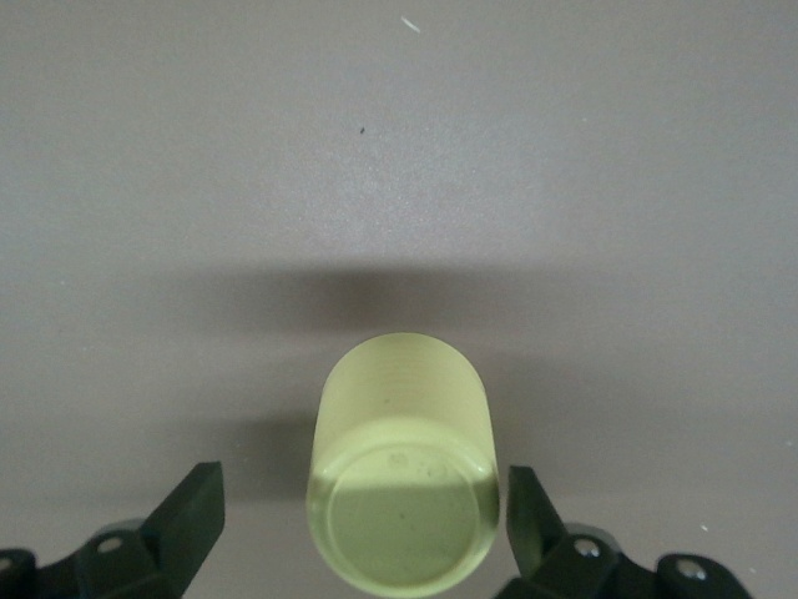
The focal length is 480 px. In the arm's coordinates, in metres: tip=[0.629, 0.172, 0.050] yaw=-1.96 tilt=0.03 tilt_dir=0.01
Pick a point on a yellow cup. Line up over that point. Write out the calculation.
Yellow cup: at (403, 487)
Spot straight below the gripper: (370, 477)
Error right in the picture ≈ 0.012 m
Error up in the picture ≈ 0.010 m, ignoring height (the point only appears below the landing spot because of the viewpoint)
Picture right, in the arm's axes = (cos(yaw), sin(yaw)) = (cos(-1.96), sin(-1.96)) = (-0.379, -0.925)
Picture up, in the arm's axes = (-sin(yaw), cos(yaw)) = (0.925, -0.379)
Move = error right × picture right + error up × picture up = 0.012 × (-0.379, -0.925) + 0.010 × (0.925, -0.379) = (0.005, -0.015) m
Goal = tip + move = (0.629, 0.172) + (0.005, -0.015) = (0.634, 0.157) m
Distance to move = √(0.005² + (-0.015)²) = 0.016 m
Lined up to begin with (within 0.02 m)? 0.016 < 0.02, so yes
